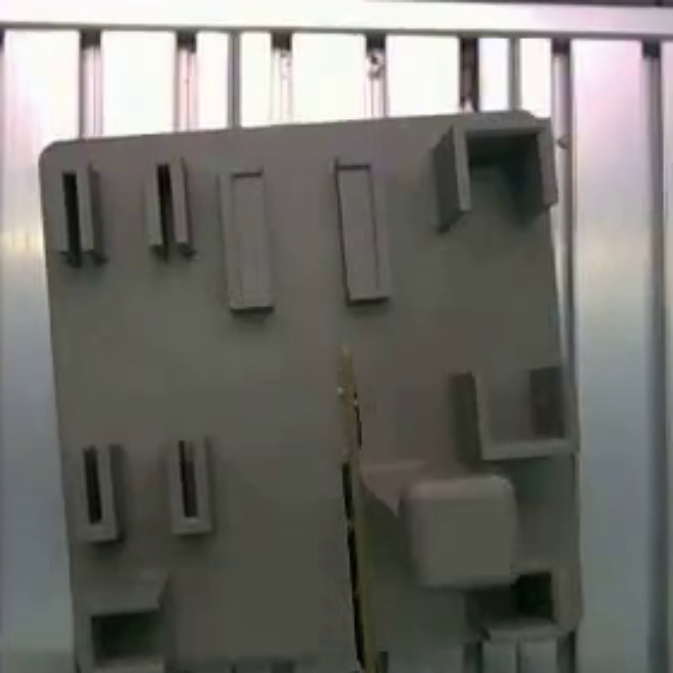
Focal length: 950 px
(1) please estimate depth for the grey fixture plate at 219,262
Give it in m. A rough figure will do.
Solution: 0.39
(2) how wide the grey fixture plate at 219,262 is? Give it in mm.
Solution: 200
